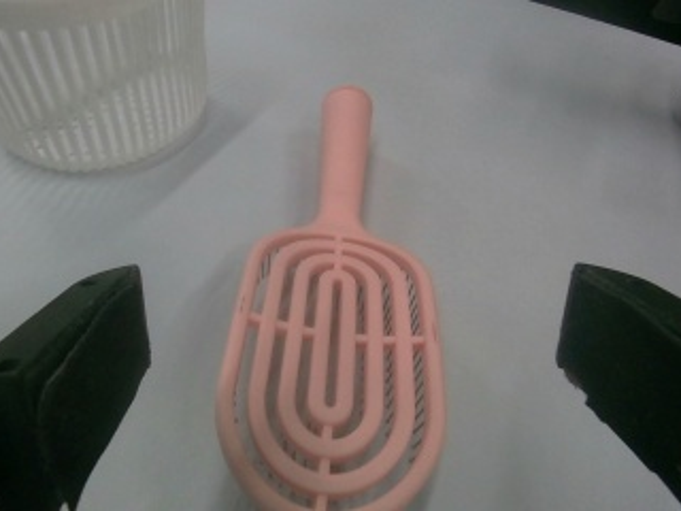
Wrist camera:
**What's the z-distance of the point at x=301, y=64 from the camera?
a. 14 inches
b. 58 inches
c. 28 inches
d. 7 inches**
a.

**For this photo, is the point at x=196, y=292 or the point at x=71, y=303 closer to the camera?
a. the point at x=71, y=303
b. the point at x=196, y=292**
a.

**What's the 3D distance the point at x=143, y=403 to the point at x=196, y=292?
a. 2 inches
b. 4 inches**
a.

**What's the depth of the point at x=79, y=190 in this frame?
a. 9 inches
b. 13 inches**
a.

